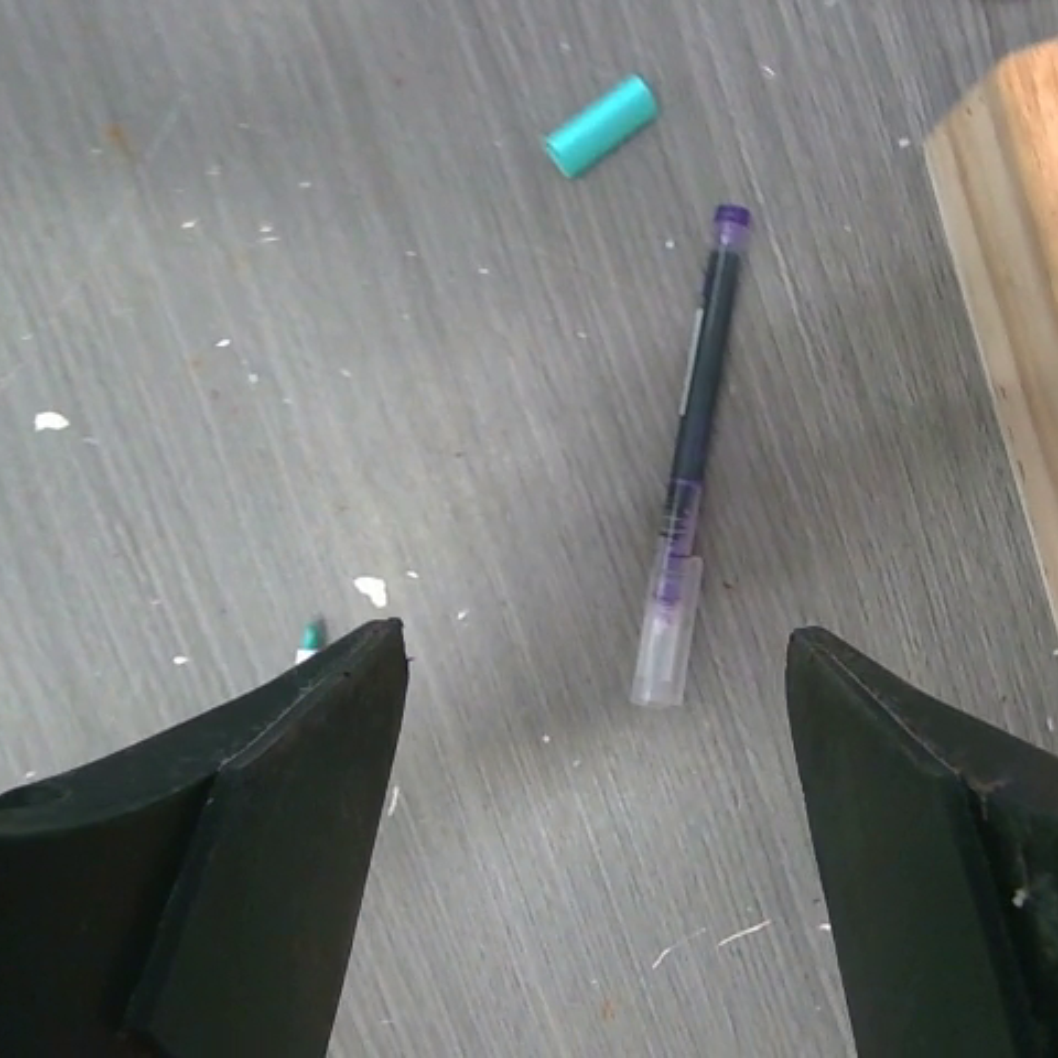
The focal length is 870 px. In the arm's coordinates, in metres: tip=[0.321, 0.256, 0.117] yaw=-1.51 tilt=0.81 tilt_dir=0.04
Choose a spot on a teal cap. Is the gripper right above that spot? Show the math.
Teal cap: pixel (596, 131)
Going straight down, the gripper lands at: (591, 578)
Gap right in the image ≈ 0.001 m
Gap up in the image ≈ 0.122 m
Image right, in the arm's axes = (cos(yaw), sin(yaw)) = (cos(-1.51), sin(-1.51)) = (0.061, -0.998)
Image up, in the arm's axes = (-sin(yaw), cos(yaw)) = (0.998, 0.061)
Move = gap right × image right + gap up × image up = 0.001 × (0.061, -0.998) + 0.122 × (0.998, 0.061) = (0.122, 0.006) m
Target = tip + move = (0.321, 0.256) + (0.122, 0.006) = (0.443, 0.262) m
Distance to move = √(0.122² + 0.006²) = 0.122 m
Lined up (within 0.02 m)? 0.122 ≥ 0.02, so no
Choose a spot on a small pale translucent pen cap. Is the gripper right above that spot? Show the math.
Small pale translucent pen cap: pixel (668, 622)
Going straight down, the gripper lands at: (591, 578)
Gap right in the image ≈ 0.022 m
Gap up in the image ≈ -0.011 m
Image right, in the arm's axes = (cos(yaw), sin(yaw)) = (cos(-1.51), sin(-1.51)) = (0.061, -0.998)
Image up, in the arm's axes = (-sin(yaw), cos(yaw)) = (0.998, 0.061)
Move = gap right × image right + gap up × image up = 0.022 × (0.061, -0.998) + (-0.011) × (0.998, 0.061) = (-0.010, -0.023) m
Target = tip + move = (0.321, 0.256) + (-0.010, -0.023) = (0.311, 0.233) m
Distance to move = √((-0.010)² + (-0.023)²) = 0.025 m
Lined up (within 0.02 m)? 0.025 ≥ 0.02, so no
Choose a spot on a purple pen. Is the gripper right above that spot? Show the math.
Purple pen: pixel (657, 684)
Going straight down, the gripper lands at: (591, 578)
Gap right in the image ≈ 0.019 m
Gap up in the image ≈ -0.030 m
Image right, in the arm's axes = (cos(yaw), sin(yaw)) = (cos(-1.51), sin(-1.51)) = (0.061, -0.998)
Image up, in the arm's axes = (-sin(yaw), cos(yaw)) = (0.998, 0.061)
Move = gap right × image right + gap up × image up = 0.019 × (0.061, -0.998) + (-0.030) × (0.998, 0.061) = (-0.029, -0.021) m
Target = tip + move = (0.321, 0.256) + (-0.029, -0.021) = (0.292, 0.235) m
Distance to move = √((-0.029)² + (-0.021)²) = 0.036 m
Lined up (within 0.02 m)? 0.036 ≥ 0.02, so no
